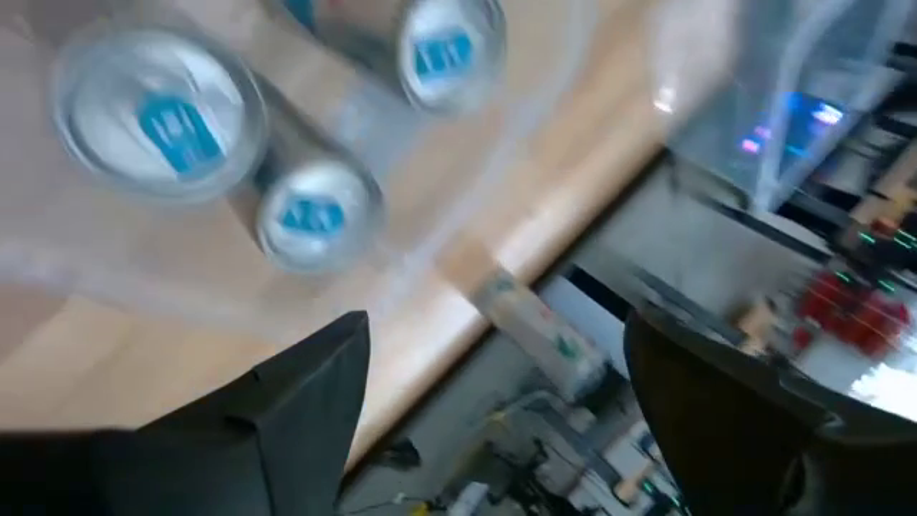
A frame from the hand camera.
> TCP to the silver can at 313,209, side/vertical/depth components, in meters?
Left by 0.06 m, up by 0.01 m, forward by 0.07 m.
